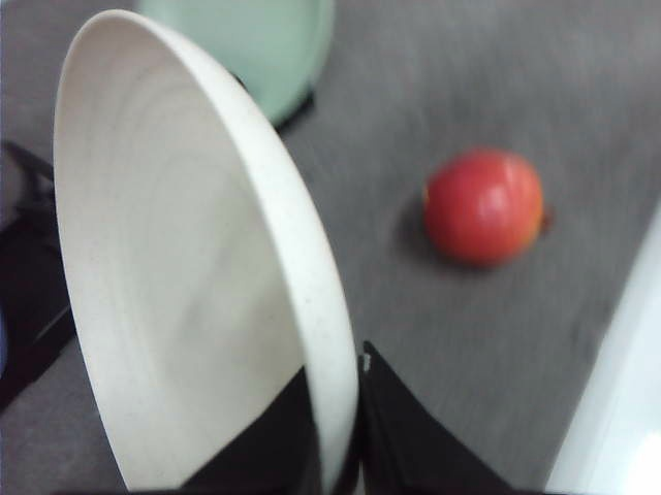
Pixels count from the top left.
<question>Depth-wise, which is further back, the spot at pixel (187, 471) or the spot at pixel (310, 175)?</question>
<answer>the spot at pixel (310, 175)</answer>
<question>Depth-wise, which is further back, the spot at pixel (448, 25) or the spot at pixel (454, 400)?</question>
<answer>the spot at pixel (448, 25)</answer>
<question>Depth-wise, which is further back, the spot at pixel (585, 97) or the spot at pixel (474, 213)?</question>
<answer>the spot at pixel (585, 97)</answer>
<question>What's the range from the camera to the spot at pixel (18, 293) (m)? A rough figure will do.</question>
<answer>0.34 m</answer>
